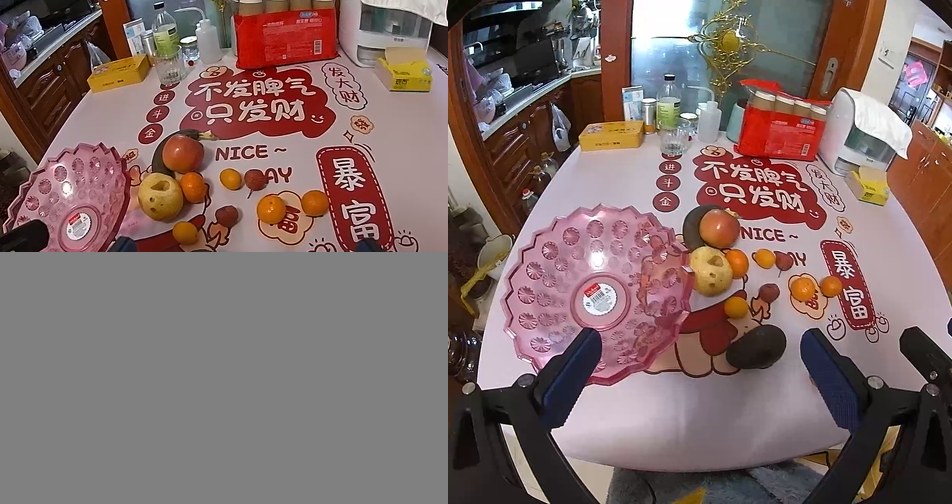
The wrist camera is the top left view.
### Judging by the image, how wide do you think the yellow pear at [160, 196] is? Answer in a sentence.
I'd say 73 mm.

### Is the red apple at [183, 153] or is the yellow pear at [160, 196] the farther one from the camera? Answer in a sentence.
The red apple is farther.

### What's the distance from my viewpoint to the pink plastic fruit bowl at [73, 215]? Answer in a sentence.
That's 398 mm.

